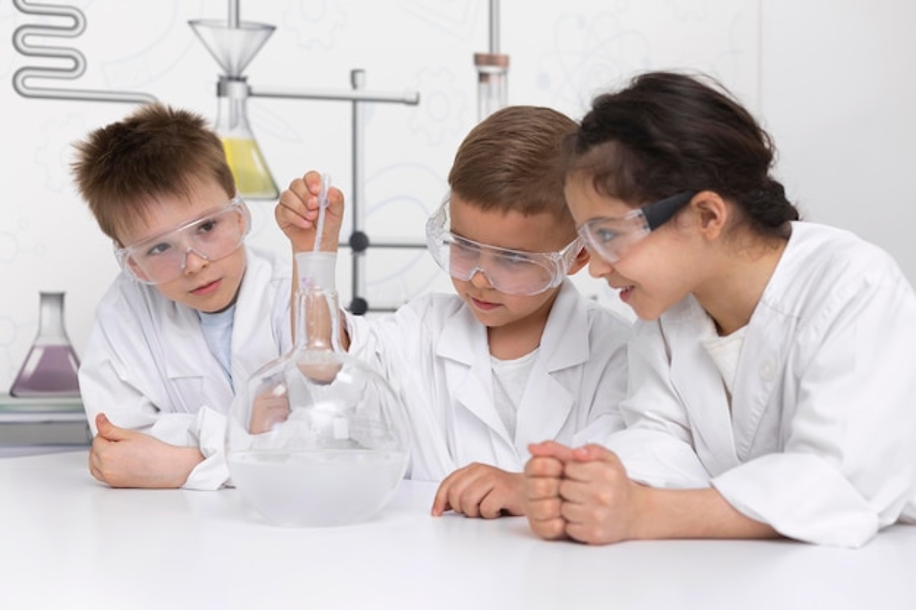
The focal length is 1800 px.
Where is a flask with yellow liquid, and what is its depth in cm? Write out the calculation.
Location: (242, 142)
Endpoints: (223, 78), (258, 198)
Apparent span = √((258 − 223)² + (198 − 78)²) = 125 px
Actual span ≈ 17.0 cm
Depth = focal length × actual span / apparent span = 1800 × 17.0 / 125 = 244.8 cm
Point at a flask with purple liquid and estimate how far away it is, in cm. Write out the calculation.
Location: (49, 356)
Endpoints: (44, 395), (56, 293)
Apparent span = √((56 − 44)² + (395 − 293)²) = 103 px
Actual span ≈ 13.7 cm
Depth = focal length × actual span / apparent span = 1800 × 13.7 / 103 = 239.4 cm
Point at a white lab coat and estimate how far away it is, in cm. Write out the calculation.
Location: (466, 382)
Endpoints: (351, 353), (624, 382)
Apparent span = √((624 − 351)² + (382 − 353)²) = 275 px
Actual span ≈ 29.8 cm
Depth = focal length × actual span / apparent span = 1800 × 29.8 / 275 = 195.1 cm
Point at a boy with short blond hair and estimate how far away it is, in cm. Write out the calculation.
Location: (173, 300)
Endpoints: (167, 107), (173, 484)
Apparent span = √((173 − 167)² + (484 − 107)²) = 377 px
Actual span ≈ 42.0 cm
Depth = focal length × actual span / apparent span = 1800 × 42.0 / 377 = 200.5 cm
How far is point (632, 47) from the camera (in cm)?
266.4
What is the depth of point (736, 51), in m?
2.73
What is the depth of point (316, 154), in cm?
251.3
